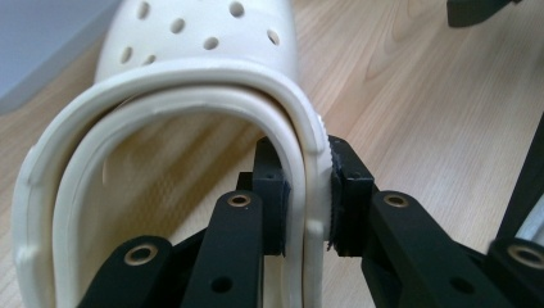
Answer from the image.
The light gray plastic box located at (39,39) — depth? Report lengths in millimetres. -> 166 millimeters
